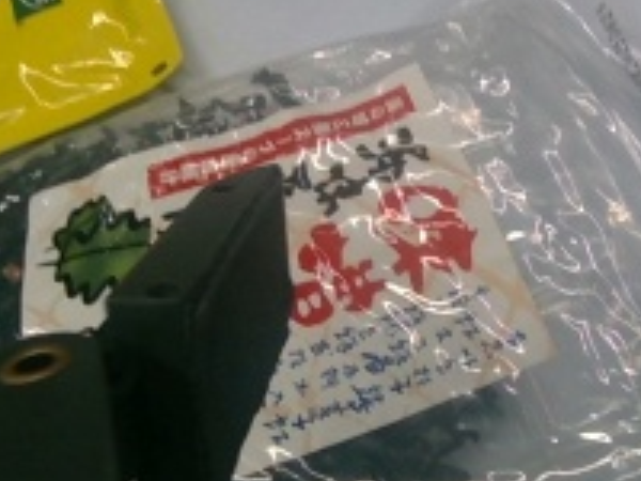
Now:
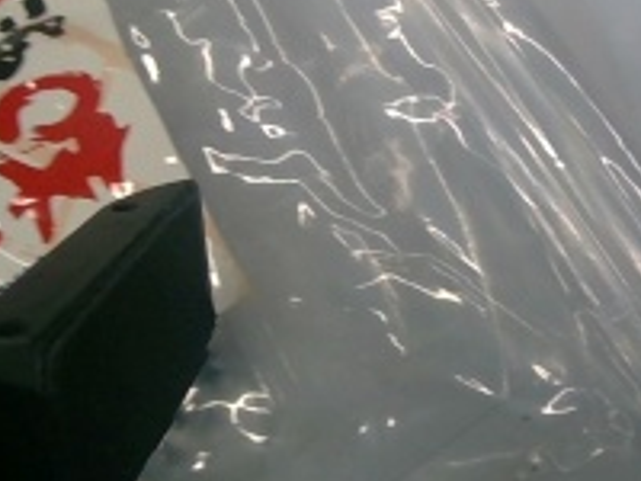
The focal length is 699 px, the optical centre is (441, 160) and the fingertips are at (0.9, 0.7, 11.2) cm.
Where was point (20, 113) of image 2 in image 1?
[401, 206]
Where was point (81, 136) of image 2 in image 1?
[443, 230]
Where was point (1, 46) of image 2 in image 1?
[382, 158]
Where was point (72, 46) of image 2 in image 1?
[435, 168]
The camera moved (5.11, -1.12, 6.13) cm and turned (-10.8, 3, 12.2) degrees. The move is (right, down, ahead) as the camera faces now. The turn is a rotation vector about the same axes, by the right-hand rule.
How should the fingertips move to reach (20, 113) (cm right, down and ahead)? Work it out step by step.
Match in image 1: (401, 206)
Lens distortion: small
Without the rotation = (401, 206) rotated by (10.8, -3, -12.2) degrees = (361, 86)
Shift in x = 361 - 20 = 341 px
Pixels from centre = 361 - 441 = -80 px
Depth = (focal length × move right - pixels from centre × move ahead) / shift = (699 × 5.11 - (-80) × 6.13) / 341 = (3571.89 - (-490.4)) / 341 = 4062.29 / 341 = 11.9 cm
Right of the camera = (x - centre x) × depth / focal length = (20 - 441) × 11.9 / 699 = -7.2 cm
Down from the camera = (y - centre y) × depth / focal length = (113 - 160) × 11.9 / 699 = -0.8 cm
From the fingertips = (right, down, depth) - fingertips = (-7.2, -0.8, 11.9) - (0.9, 0.7, 11.2) = (-8.1, -1.5, 0.7) cm
Is that point where the fingertips would close? no
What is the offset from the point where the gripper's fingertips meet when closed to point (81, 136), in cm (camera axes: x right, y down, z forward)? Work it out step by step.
Match in image 1: (443, 230)
Lens distortion: small
Without the rotation = (443, 230) rotated by (10.8, -3, -12.2) degrees = (407, 101)
Shift in x = 407 - 81 = 326 px
Pixels from centre = 407 - 441 = -34 px
Depth = (focal length × move right - pixels from centre × move ahead) / shift = (699 × 5.11 - (-34) × 6.13) / 326 = (3571.89 - (-208.42)) / 326 = 3780.31 / 326 = 11.6 cm
Right of the camera = (x - centre x) × depth / focal length = (81 - 441) × 11.6 / 699 = -6.0 cm
Down from the camera = (y - centre y) × depth / focal length = (136 - 160) × 11.6 / 699 = -0.4 cm
From the fingertips = (right, down, depth) - fingertips = (-6.0, -0.4, 11.6) - (0.9, 0.7, 11.2) = (-6.9, -1.1, 0.4) cm
Is that point where the fingertips would close? no
